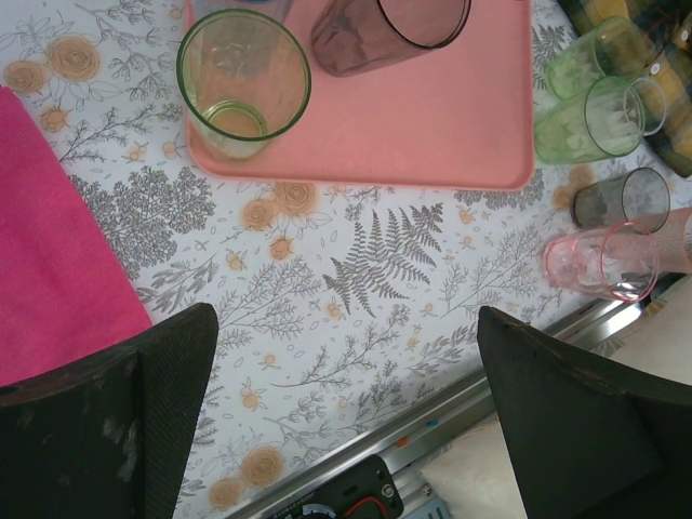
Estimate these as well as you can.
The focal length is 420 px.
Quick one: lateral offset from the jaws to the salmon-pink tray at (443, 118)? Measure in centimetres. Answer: 10.7 to the right
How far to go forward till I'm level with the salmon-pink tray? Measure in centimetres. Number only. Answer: 33.9
